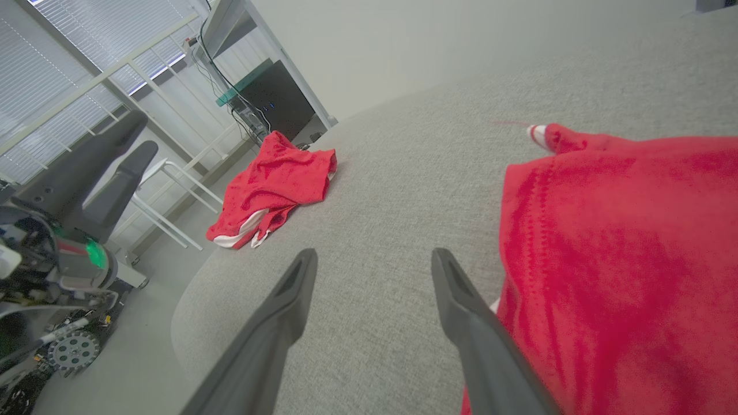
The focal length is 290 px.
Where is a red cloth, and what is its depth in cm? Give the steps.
Location: (283, 182)
Edges: (232, 247), (307, 151)
Span in pixels = √((307 - 232)² + (247 - 151)²) = 122 px
Actual span ≈ 15.6 cm
Distance from the camera = focal length · actual span / span in pixels = 290 · 15.6 / 122 = 37.1 cm
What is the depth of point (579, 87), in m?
0.209
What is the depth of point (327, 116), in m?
1.090
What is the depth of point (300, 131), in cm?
198.5
